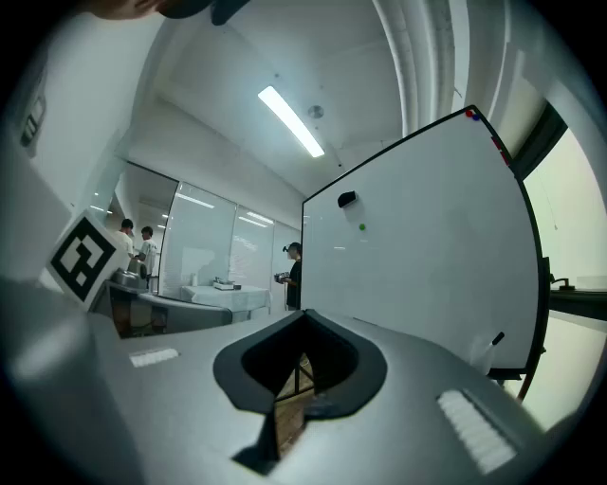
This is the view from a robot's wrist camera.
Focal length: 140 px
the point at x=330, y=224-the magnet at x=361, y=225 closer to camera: magnet at x=361, y=225
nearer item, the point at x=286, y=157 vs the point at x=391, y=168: point at x=391, y=168
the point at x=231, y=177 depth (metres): 2.43
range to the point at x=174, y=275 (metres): 1.63
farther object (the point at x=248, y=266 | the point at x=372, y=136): point at x=248, y=266
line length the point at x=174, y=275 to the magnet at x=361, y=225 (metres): 2.45
